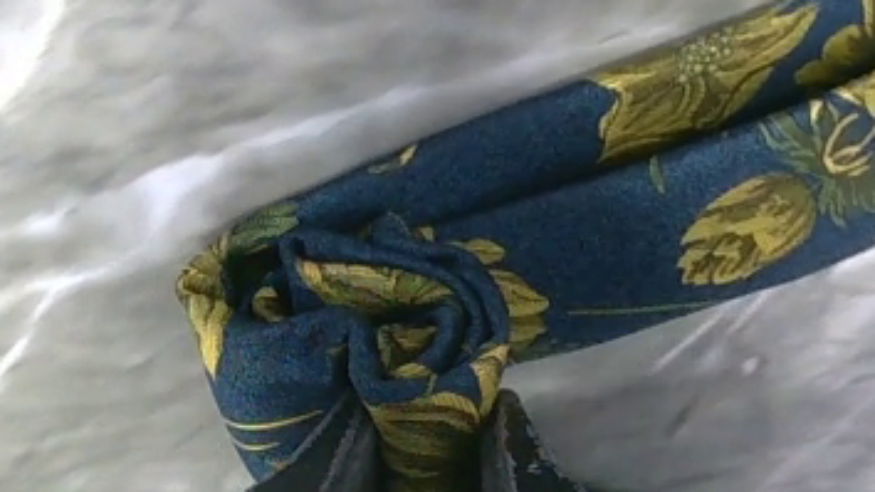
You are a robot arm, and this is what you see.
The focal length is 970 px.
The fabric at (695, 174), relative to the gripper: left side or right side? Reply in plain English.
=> In the photo, the fabric at (695, 174) is found to the right of the gripper.
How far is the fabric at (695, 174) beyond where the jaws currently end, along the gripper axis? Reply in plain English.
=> The fingertips would draw even with the fabric at (695, 174) after a forward move of 3.5 centimeters.
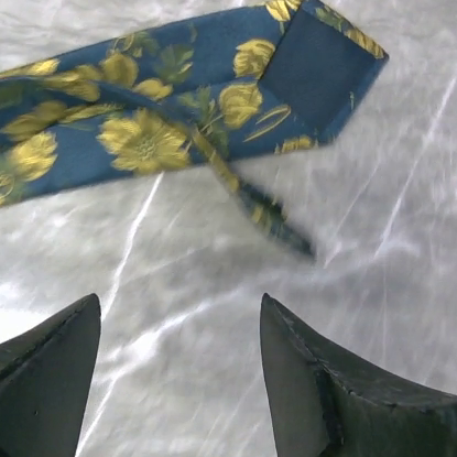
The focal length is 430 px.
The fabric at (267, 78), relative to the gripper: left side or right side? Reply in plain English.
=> In the photo, the fabric at (267, 78) is found to the right of the gripper.
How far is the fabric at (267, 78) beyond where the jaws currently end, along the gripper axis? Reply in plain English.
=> The fingertips would draw even with the fabric at (267, 78) after a forward move of 11.1 centimeters.
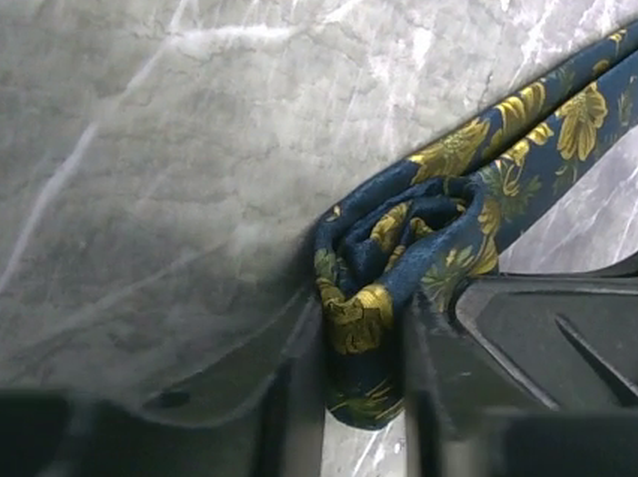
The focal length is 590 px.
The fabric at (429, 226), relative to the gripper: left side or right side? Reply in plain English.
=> In the photo, the fabric at (429, 226) is found to the right of the gripper.
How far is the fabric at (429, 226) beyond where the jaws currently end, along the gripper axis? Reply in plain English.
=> The fingertips would draw even with the fabric at (429, 226) after a forward move of 2.1 centimeters.
